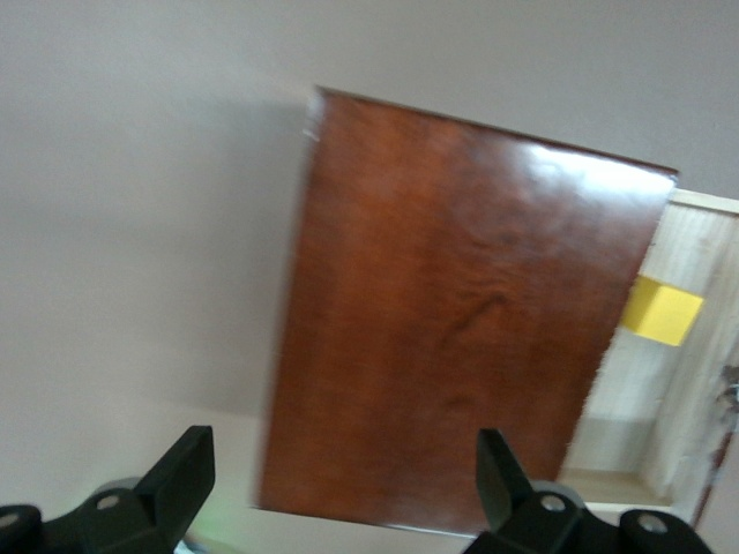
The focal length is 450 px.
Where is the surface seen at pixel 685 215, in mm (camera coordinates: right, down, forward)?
(296, -63, 421)

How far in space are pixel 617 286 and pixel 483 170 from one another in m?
0.136

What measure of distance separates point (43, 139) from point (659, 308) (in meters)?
0.658

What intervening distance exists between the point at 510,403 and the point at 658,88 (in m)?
0.396

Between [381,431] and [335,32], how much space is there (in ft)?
1.315

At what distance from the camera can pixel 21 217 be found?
1.697 ft

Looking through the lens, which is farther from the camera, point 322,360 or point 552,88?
point 552,88

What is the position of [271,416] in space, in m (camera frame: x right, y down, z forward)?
(-0.082, 0.109, 0.363)

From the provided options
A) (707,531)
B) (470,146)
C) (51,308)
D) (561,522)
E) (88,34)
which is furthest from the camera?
(707,531)

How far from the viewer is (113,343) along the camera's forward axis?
22.37 inches

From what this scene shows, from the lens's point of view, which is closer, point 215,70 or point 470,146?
point 470,146

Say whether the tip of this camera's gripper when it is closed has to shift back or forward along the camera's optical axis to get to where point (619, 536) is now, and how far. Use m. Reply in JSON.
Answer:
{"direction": "back", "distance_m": 0.066}

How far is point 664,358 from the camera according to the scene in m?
0.473

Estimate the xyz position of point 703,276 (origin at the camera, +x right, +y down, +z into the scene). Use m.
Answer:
(0.330, -0.006, 0.442)

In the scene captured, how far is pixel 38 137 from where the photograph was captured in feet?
1.615

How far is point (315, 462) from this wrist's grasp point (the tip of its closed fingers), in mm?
233

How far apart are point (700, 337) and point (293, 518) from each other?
0.577m

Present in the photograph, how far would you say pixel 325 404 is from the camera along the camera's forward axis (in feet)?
1.179

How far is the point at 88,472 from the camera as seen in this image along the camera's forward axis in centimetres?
62.6

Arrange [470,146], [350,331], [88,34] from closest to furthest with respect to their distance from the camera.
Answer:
[470,146] → [350,331] → [88,34]

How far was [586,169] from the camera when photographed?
30.9 centimetres

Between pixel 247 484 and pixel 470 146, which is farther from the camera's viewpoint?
pixel 247 484

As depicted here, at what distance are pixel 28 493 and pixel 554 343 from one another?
739 millimetres

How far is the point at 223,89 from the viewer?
1.583 ft

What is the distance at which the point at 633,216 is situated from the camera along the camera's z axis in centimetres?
31.9

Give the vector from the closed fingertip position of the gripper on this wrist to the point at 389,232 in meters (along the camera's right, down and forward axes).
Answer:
(0.022, -0.097, 0.154)

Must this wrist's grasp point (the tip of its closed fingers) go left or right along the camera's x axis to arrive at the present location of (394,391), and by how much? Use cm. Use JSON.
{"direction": "right", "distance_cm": 2.7}
